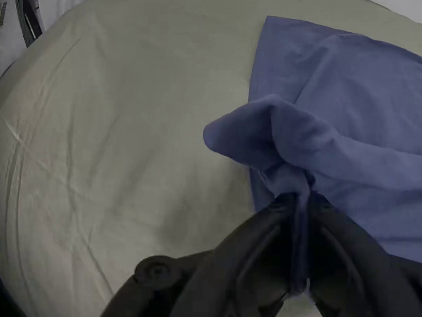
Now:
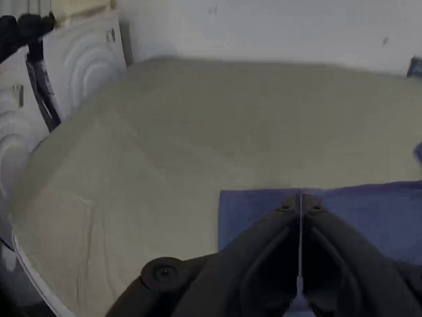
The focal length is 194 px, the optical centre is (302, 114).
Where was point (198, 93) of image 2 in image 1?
out of view
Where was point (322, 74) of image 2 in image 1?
[375, 9]
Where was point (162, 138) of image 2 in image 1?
[135, 37]
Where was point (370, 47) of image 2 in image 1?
out of view
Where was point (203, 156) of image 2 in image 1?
[190, 64]
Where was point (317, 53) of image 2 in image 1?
out of view
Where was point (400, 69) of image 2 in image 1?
out of view
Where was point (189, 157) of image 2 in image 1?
[164, 64]
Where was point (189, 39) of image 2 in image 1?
out of view
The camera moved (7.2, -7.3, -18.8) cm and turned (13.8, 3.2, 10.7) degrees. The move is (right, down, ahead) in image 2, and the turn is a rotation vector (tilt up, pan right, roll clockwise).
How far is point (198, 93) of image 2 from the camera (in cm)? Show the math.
Match in image 1: out of view, so can't triangulate
Depth ~ 58.5 cm
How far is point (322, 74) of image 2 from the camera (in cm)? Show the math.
Match in image 1: (375, 9)
Lens distortion: too large to triangulate
Depth ~ 87.0 cm
